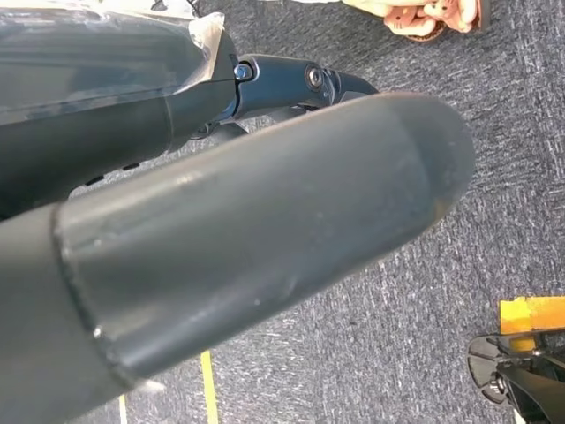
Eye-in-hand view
The distance from the camera to the spot at (486, 79) comes out to 0.26 m.
When the spot at (378, 352) and the spot at (529, 228) are compared by camera distance, the farther is the spot at (378, 352).
Going straight from the spot at (378, 352) to the spot at (456, 348) covers 0.06 m.
As for the spot at (564, 279) and the spot at (409, 316), the farther away is the spot at (409, 316).
